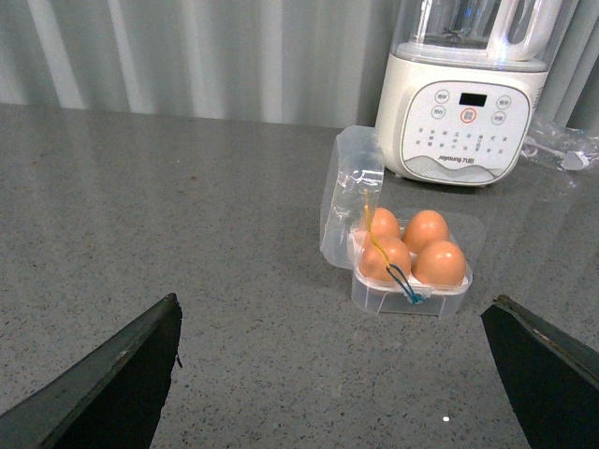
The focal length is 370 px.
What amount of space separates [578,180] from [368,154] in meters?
0.50

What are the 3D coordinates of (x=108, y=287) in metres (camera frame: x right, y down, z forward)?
(-0.169, 0.051, 0.329)

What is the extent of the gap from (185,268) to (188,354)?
10.2 cm

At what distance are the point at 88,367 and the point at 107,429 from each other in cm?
1.2

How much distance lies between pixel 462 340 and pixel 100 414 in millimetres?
292

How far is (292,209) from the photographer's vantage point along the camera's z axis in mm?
465

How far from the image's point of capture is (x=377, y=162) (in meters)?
0.29

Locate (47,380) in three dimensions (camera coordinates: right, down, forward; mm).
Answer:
(-170, 102, 250)

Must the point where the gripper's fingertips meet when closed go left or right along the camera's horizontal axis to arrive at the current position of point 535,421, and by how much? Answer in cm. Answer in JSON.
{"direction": "right", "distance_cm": 4.4}

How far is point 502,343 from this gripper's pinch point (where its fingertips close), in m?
0.04

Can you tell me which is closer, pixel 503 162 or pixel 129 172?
pixel 503 162

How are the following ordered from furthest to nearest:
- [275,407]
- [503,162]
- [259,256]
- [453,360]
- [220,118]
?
[220,118]
[503,162]
[259,256]
[453,360]
[275,407]

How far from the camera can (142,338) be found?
7.9cm

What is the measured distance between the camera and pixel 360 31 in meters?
0.67

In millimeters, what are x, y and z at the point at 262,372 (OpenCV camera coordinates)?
(-26, 101, 263)

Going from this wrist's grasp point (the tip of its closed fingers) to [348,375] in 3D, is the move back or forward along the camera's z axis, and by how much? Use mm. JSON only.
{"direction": "forward", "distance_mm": 163}

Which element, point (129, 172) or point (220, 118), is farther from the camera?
point (220, 118)

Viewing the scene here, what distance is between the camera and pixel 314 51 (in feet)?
2.28

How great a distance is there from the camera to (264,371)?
263 millimetres

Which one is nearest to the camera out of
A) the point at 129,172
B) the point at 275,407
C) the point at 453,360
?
the point at 275,407

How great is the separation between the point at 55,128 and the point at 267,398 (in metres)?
0.67

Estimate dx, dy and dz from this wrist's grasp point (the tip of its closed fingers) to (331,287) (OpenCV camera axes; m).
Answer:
(0.021, 0.032, 0.241)

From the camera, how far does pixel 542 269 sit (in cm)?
38.8

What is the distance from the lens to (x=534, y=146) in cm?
67.6

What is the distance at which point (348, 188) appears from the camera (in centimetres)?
29.4

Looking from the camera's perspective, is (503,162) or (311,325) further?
(503,162)

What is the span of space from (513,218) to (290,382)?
37.9cm
